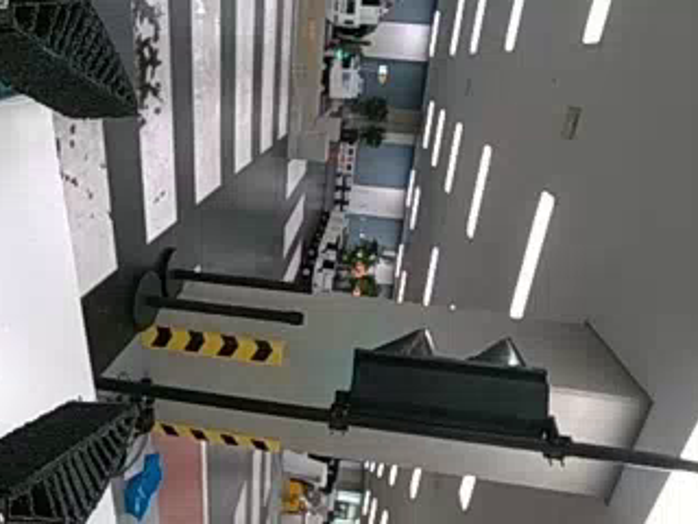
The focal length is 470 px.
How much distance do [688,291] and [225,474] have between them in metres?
4.58

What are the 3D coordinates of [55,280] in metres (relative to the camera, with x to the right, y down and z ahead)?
(-0.384, 0.024, 0.590)

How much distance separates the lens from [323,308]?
3.04 metres

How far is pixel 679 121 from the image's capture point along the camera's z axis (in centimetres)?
254.4

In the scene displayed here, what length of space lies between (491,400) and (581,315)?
1877mm

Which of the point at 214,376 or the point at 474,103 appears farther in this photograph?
the point at 474,103

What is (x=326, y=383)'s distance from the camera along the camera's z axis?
2579 mm

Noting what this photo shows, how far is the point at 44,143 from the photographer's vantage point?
0.54 meters

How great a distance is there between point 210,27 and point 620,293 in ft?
9.96

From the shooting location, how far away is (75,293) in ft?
2.09

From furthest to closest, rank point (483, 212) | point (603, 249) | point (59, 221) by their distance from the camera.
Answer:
point (483, 212)
point (603, 249)
point (59, 221)

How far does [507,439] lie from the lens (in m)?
1.72

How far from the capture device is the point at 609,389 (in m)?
2.54

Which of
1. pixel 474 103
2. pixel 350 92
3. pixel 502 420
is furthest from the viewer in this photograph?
pixel 350 92

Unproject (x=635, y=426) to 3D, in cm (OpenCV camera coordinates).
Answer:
(147.1, 85.1, 252.9)

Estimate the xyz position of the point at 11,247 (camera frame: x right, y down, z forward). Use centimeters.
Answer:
(-38.0, -1.6, 50.4)

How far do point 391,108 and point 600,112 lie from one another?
34.158ft

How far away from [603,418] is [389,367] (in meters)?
1.44

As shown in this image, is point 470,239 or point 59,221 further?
point 470,239

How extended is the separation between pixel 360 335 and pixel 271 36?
11.223 ft

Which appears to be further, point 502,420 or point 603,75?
point 603,75

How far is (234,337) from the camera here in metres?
2.55

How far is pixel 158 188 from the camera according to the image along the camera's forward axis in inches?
100.16
